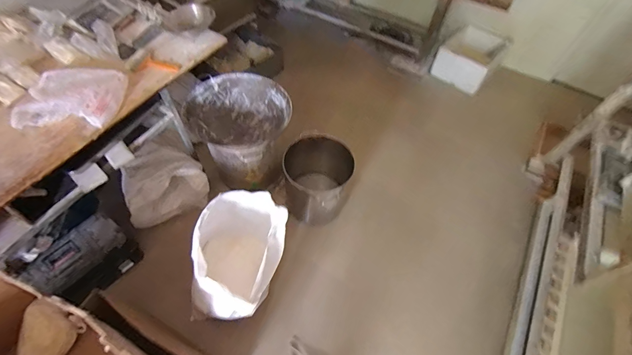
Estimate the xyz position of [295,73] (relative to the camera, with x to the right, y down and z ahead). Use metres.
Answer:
(-0.151, -0.751, 2.261)

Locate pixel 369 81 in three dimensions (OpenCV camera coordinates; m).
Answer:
(0.392, -0.705, 2.302)

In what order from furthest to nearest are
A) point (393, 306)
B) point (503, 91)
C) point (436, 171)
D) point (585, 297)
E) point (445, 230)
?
point (503, 91)
point (436, 171)
point (445, 230)
point (393, 306)
point (585, 297)

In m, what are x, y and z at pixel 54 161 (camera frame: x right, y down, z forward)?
(-0.826, -0.050, 0.988)

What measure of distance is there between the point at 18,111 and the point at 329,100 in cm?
162.0

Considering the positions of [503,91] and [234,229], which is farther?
[503,91]

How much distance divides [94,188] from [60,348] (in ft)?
1.805

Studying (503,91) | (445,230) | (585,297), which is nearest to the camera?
(585,297)

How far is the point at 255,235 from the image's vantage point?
1.248 metres

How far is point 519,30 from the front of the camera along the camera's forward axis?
2261mm

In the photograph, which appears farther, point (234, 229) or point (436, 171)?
point (436, 171)

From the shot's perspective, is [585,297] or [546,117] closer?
[585,297]

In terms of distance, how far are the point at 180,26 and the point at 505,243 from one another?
190.9 cm

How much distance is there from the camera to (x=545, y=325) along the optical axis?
120.6cm

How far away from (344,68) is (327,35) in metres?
0.262

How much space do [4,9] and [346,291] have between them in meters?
1.944

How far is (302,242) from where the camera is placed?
165.2cm

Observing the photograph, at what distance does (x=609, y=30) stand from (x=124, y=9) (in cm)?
286.4

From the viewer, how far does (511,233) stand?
1.686 m

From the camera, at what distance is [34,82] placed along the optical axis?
45.22 inches

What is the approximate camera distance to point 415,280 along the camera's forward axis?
1.554 metres

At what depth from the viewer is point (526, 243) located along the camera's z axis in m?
1.642

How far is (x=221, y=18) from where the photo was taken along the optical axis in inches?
80.78
